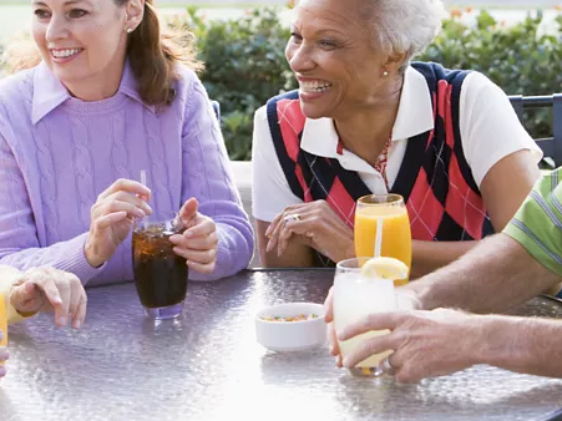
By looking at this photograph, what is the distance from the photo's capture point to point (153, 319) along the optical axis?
2.62 meters

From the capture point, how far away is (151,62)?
131 inches

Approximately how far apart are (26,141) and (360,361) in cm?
131

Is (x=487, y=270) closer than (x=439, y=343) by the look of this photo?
No

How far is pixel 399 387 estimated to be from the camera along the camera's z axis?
216 centimetres

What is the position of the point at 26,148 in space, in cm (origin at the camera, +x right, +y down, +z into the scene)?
(-66, -16, 309)

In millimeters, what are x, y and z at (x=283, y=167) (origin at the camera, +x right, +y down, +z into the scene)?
(6, -115, 3225)

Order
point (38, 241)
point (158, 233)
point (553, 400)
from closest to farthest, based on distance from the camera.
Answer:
point (553, 400) → point (158, 233) → point (38, 241)

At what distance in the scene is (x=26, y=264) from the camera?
2912 mm

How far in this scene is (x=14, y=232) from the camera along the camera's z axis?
118 inches

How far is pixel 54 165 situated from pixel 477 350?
1.44 meters

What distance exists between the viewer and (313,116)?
122 inches

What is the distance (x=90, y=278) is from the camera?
9.56 ft

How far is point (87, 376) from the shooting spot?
7.50 feet

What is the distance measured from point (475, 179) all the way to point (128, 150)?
92cm

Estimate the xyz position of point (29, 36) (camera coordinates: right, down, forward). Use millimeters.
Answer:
(-770, -532, 3633)

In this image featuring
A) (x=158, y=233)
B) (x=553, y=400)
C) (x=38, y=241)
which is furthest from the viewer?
(x=38, y=241)

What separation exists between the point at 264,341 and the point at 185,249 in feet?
1.12

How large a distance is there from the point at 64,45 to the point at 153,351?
108 centimetres

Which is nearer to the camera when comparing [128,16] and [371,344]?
[371,344]

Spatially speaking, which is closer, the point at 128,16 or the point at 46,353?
the point at 46,353

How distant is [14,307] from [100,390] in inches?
16.6

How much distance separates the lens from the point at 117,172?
126 inches
